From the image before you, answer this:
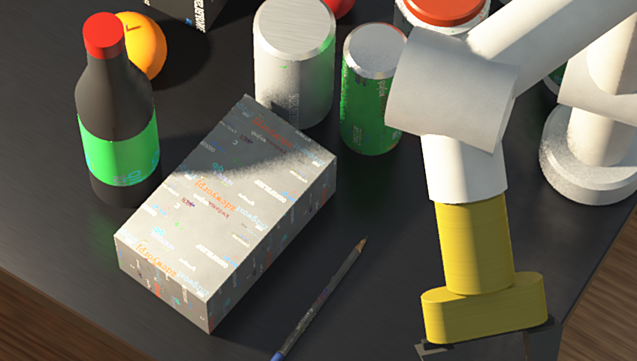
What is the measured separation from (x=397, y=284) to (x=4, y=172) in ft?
1.12

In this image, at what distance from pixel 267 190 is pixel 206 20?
0.20 metres

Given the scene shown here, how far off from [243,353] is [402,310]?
0.13 metres

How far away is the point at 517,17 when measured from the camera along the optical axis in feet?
4.26

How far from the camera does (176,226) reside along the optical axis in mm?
1553

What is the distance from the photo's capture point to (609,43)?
1422 millimetres

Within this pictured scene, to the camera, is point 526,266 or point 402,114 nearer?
point 402,114

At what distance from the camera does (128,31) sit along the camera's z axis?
64.58 inches

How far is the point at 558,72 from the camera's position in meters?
1.66

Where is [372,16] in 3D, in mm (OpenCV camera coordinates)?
(48, -143, 1719)

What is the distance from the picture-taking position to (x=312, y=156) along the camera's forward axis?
1.58 meters

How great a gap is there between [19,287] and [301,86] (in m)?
0.28

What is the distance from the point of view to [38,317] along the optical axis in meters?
2.42

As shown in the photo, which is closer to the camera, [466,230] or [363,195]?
[466,230]

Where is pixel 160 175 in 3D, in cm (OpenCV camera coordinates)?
(-13.1, -0.4, 162.9)

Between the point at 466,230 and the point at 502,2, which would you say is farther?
the point at 502,2

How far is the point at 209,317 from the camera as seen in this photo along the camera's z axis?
155.3cm
